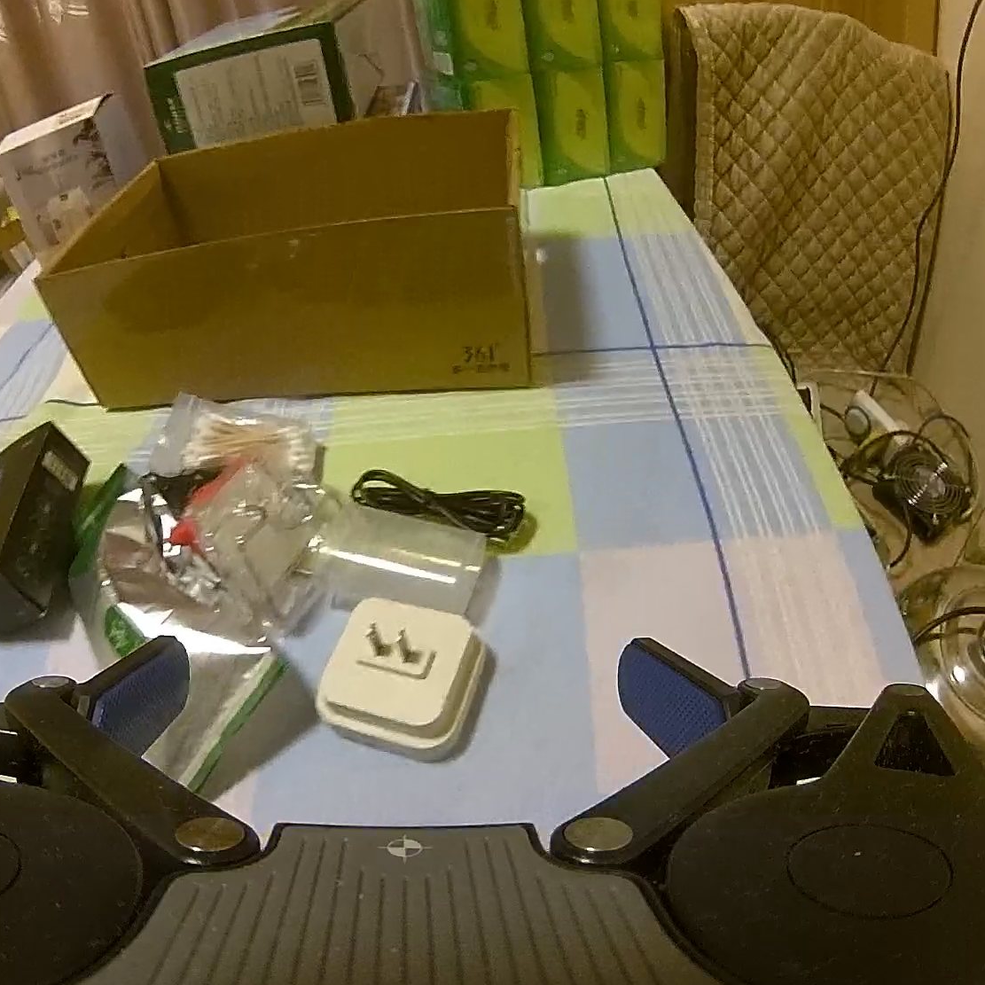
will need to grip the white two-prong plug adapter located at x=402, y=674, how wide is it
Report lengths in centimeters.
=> About 6.3 centimeters, judging by the image.
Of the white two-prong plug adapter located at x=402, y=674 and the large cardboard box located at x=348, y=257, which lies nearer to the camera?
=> It looks like the white two-prong plug adapter is nearer.
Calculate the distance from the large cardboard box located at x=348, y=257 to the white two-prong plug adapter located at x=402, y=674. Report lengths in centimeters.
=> Estimated: 23.5 centimeters.
